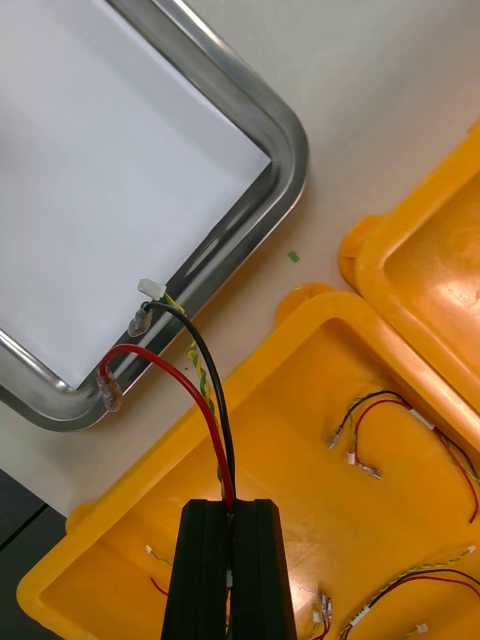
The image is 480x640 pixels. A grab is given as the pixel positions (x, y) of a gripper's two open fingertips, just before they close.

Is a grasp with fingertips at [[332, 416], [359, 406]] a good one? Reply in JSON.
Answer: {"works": false, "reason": "finger_hits_object"}

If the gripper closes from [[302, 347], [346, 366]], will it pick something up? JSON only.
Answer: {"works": false, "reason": "misses"}

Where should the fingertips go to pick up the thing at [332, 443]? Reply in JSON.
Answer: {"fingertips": [[325, 408], [362, 426]]}

